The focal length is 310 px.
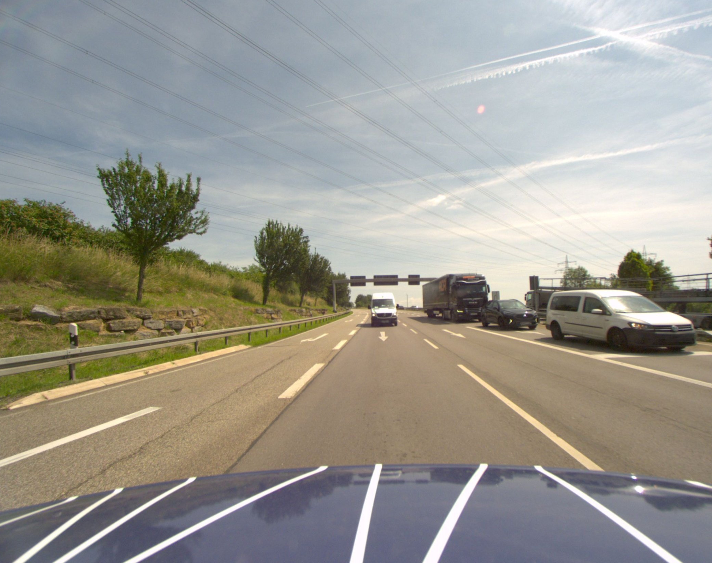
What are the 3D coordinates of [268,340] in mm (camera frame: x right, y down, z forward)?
(-4292, 2954, 15698)

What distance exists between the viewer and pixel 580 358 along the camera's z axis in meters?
7.95

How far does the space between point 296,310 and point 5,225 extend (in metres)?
22.1

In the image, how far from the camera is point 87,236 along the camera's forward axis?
1605 centimetres

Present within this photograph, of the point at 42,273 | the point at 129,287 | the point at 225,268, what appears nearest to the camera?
the point at 42,273

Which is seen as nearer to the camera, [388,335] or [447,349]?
[447,349]

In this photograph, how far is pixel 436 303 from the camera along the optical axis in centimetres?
3062

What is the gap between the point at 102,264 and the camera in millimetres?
13770

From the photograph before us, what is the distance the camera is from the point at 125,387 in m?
7.42

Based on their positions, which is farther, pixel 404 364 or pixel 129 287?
pixel 129 287

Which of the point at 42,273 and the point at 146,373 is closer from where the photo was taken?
the point at 146,373

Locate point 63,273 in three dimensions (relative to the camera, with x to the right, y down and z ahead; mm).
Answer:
(-10313, -204, 11987)

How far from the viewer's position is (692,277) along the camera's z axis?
1370 cm

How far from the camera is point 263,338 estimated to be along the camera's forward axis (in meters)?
17.7

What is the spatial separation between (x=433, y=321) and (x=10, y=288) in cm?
2388

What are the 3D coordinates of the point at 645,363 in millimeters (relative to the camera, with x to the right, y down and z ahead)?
(7065, 1984, 6874)

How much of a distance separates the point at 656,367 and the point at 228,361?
11736mm

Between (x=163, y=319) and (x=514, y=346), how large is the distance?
1331cm

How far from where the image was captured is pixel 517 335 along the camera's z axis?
13.8 m

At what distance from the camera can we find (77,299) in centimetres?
1136

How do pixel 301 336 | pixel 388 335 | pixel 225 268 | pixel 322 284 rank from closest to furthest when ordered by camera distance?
1. pixel 388 335
2. pixel 301 336
3. pixel 225 268
4. pixel 322 284

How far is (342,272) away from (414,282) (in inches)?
772

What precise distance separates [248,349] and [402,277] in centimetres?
4849
